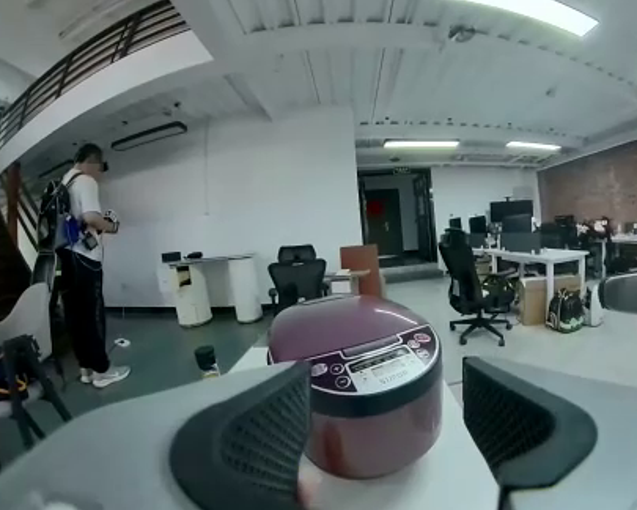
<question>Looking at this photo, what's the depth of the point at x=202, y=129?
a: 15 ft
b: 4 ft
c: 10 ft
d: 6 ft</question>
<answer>c: 10 ft</answer>
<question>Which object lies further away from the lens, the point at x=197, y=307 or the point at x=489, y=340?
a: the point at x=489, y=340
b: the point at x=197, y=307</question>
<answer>b: the point at x=197, y=307</answer>
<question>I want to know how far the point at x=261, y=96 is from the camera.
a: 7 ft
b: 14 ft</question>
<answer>a: 7 ft</answer>
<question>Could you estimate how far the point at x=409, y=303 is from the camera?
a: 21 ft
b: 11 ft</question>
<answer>b: 11 ft</answer>
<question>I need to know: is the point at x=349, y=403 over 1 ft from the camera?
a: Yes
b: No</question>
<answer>b: No</answer>
